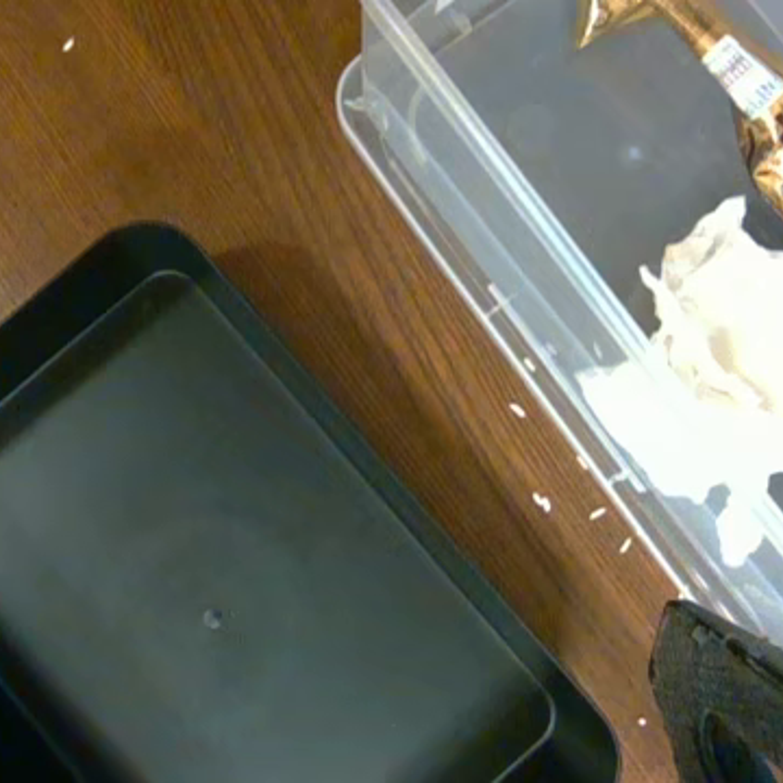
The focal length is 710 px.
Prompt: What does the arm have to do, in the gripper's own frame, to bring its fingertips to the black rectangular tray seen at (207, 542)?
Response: 1.8 inches to the left / 4.4 inches down / 6.5 inches forward

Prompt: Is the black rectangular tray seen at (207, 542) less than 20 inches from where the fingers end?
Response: yes

